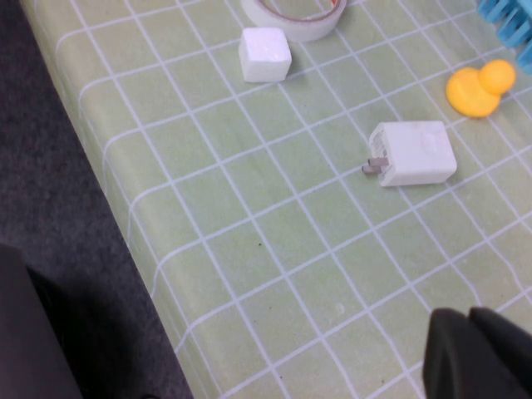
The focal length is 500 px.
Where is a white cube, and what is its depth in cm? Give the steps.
Location: (264, 54)
Edge pixels: (265, 27), (265, 81)
Span in the image = 81 - 27 = 54 px
Actual span ≈ 4.0 cm
Depth = focal length · actual span / span in the image = 500 · 4.0 / 54 = 37.0 cm
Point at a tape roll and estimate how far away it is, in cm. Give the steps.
Location: (309, 29)
Edge pixels: (251, 20), (337, 20)
Span in the image = 337 - 251 = 86 px
Actual span ≈ 7.3 cm
Depth = focal length · actual span / span in the image = 500 · 7.3 / 86 = 42.4 cm
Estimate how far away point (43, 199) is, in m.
0.846
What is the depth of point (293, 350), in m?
0.322
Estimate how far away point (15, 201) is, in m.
0.837
